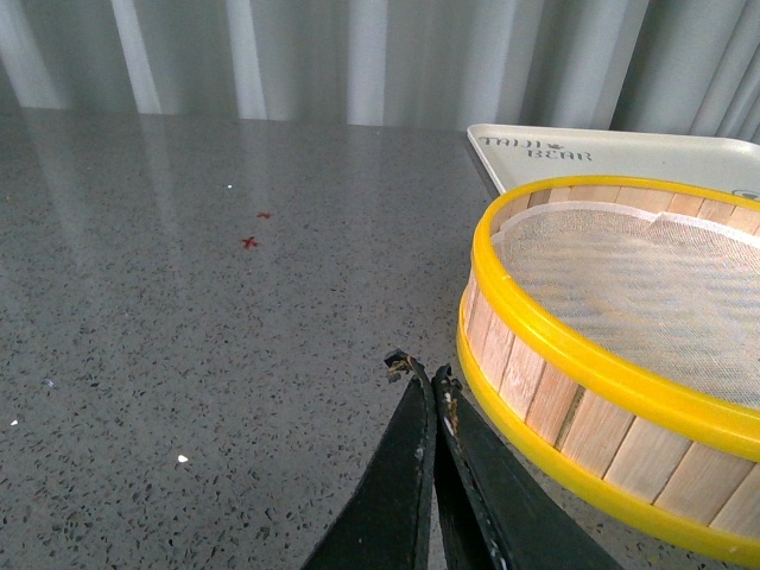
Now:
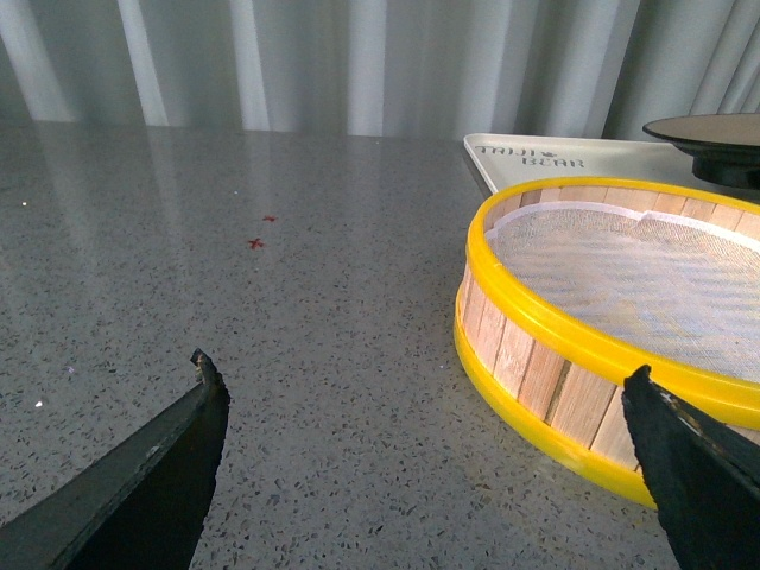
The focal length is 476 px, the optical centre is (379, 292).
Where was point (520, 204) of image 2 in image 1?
[528, 205]
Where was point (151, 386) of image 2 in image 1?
[135, 402]
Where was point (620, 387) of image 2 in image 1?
[639, 418]
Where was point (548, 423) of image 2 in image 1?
[558, 448]
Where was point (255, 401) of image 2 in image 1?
[246, 420]
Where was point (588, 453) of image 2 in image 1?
[601, 482]
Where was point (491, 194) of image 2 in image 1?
[496, 191]
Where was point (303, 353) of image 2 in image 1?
[297, 365]
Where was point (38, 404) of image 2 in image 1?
[14, 422]
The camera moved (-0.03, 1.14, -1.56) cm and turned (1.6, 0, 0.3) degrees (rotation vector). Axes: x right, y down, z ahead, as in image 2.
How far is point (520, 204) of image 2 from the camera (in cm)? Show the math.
Match in image 1: (528, 205)
Lens distortion: small
Without the rotation = (528, 205) rotated by (-1.6, 0, -0.3) degrees = (527, 218)
Shift in y = 218 - 204 = 14 px
Pixels from centre = 218 - 292 = -74 px
Depth = (focal length * move down - pixels from centre * move ahead) / shift = (476 * 1.14 - (-74) * (-1.56)) / 14 = (542.64 - 115.44) / 14 = 427.2 / 14 = 30.5 cm
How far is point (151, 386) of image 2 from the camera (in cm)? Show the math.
Match in image 1: (135, 402)
Lens distortion: small
Without the rotation = (135, 402) rotated by (-1.6, 0, -0.3) degrees = (134, 417)
Shift in y = 417 - 386 = 31 px
Pixels from centre = 417 - 292 = 125 px
Depth = (focal length * move down - pixels from centre * move ahead) / shift = (476 * 1.14 - 125 * (-1.56)) / 31 = (542.64 - (-195)) / 31 = 737.64 / 31 = 23.8 cm
